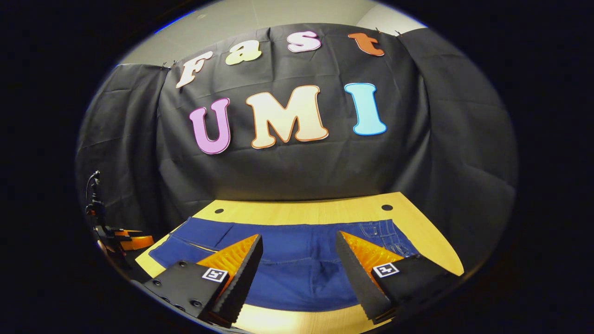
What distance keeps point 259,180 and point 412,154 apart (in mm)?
795

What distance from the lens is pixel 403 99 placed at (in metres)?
0.523

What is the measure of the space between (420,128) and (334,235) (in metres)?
0.717

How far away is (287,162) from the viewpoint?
66.1 cm

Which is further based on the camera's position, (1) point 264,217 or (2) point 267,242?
(1) point 264,217

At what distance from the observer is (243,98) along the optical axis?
1.977ft

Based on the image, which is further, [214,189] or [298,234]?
[214,189]

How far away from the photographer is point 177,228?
1.610 feet

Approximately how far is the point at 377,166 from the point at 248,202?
26.68 inches

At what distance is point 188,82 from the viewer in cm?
59.0

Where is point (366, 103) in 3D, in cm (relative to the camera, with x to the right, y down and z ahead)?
(30.9, -34.1, 55.7)

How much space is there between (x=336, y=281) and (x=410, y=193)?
2.239 ft

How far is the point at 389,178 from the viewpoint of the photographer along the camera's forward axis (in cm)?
64.3

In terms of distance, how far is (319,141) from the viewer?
624 mm

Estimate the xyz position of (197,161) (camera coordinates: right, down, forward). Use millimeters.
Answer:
(-552, -60, 696)

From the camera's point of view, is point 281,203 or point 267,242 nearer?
point 267,242

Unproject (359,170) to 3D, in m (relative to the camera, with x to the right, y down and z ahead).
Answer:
(0.285, -0.002, 0.646)

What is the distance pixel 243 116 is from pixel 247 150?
0.599ft

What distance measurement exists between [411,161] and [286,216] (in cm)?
69.7

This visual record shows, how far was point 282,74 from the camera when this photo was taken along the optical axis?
56.1cm

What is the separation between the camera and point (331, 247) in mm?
389
